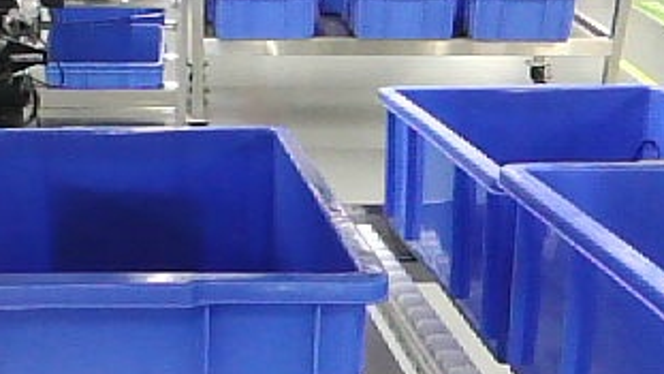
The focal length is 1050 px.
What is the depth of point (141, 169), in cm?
105.9
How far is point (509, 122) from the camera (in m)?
1.300
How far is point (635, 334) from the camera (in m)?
0.644
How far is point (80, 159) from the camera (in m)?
1.046
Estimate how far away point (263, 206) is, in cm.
106.7
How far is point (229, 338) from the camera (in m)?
0.635
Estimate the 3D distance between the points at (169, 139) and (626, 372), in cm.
52.7
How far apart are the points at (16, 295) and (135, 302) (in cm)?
6.8
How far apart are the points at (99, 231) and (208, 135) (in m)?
0.147
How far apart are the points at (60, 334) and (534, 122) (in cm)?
86.5
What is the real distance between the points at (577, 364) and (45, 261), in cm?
54.9
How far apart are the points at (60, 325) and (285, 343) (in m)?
0.136
